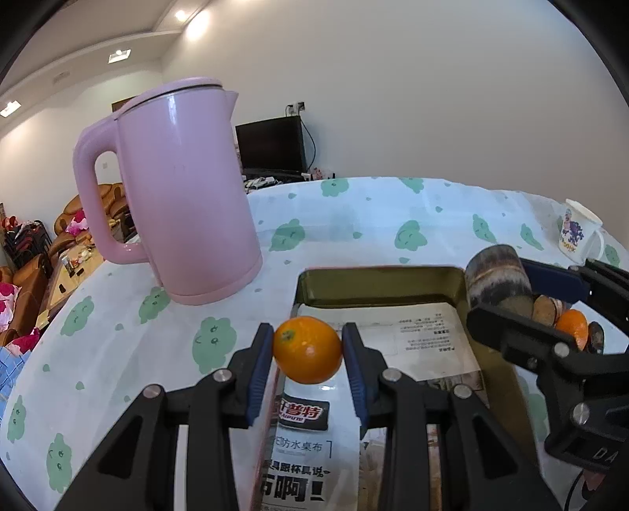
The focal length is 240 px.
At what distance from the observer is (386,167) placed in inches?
53.64

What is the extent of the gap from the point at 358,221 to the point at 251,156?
190.9 centimetres

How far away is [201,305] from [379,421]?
22.7 cm

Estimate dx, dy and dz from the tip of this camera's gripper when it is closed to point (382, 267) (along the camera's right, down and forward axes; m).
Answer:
(0.063, -0.036, 0.066)

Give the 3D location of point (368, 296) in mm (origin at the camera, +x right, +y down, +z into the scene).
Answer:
(56, 26, 217)

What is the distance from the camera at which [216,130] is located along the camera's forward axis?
0.190m

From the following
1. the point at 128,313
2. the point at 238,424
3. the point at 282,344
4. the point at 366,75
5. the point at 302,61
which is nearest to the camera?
the point at 238,424

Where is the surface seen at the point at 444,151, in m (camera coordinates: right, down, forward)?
(0.767, -0.662, 1.073)

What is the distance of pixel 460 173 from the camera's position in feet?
3.520

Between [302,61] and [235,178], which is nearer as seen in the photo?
[235,178]

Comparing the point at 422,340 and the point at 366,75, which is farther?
the point at 366,75

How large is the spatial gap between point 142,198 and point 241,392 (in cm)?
20.7

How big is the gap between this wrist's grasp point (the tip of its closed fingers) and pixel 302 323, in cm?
1.9

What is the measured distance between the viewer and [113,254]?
0.646 feet

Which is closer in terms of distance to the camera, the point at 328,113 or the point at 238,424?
the point at 238,424

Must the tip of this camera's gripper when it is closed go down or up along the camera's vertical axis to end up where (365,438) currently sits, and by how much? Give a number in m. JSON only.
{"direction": "down", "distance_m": 0.074}

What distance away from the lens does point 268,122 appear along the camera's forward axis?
62.85 inches

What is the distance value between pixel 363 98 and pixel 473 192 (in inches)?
49.54

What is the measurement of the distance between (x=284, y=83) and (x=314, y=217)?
177.6 centimetres

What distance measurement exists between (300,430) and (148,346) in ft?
0.561

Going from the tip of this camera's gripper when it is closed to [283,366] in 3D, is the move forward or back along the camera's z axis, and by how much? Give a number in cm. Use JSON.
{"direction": "back", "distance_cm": 2.2}

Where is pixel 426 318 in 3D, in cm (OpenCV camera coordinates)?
(10.8, 4.6, 19.8)

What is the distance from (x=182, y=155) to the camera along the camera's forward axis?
17.6cm

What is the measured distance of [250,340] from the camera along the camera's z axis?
0.200 meters

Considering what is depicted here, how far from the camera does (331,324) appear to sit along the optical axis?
0.679ft

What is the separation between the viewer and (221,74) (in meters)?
1.759

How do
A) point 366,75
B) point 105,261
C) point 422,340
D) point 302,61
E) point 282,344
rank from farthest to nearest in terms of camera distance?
point 302,61 > point 366,75 > point 105,261 > point 422,340 > point 282,344
